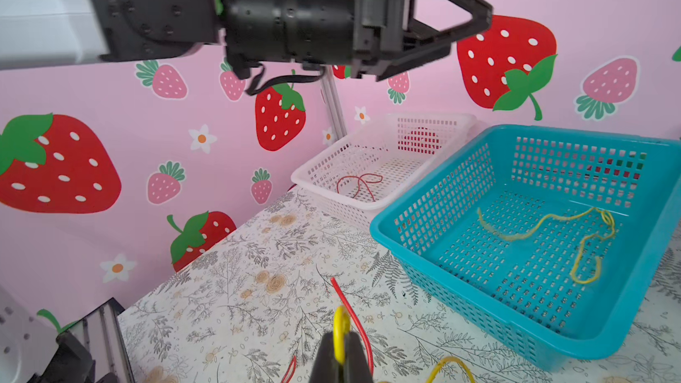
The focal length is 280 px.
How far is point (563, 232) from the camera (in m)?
0.42
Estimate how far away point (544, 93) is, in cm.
52.0
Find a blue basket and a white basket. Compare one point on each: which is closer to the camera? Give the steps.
Blue basket: pixel (525, 172), depth ≈ 50.5 cm
White basket: pixel (397, 146), depth ≈ 76.0 cm
Depths: 50.5 < 76.0
Closer: blue basket
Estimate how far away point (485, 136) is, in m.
0.51
